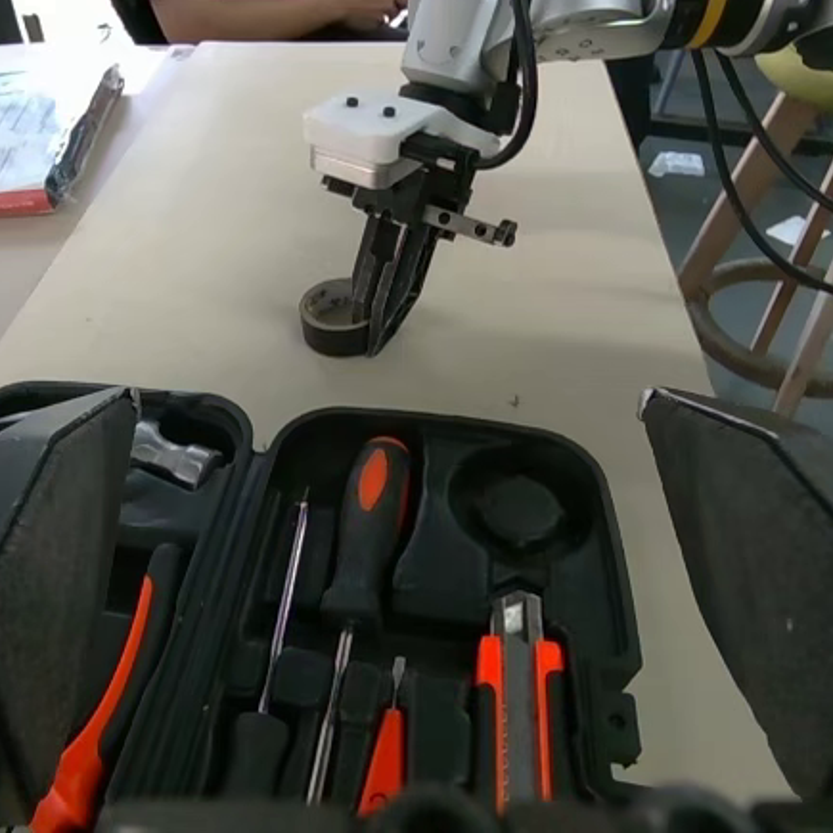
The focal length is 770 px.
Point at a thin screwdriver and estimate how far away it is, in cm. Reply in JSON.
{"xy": [372, 516], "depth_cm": 28.6}
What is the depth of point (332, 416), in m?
0.321
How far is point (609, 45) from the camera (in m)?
0.328
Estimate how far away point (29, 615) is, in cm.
6.7
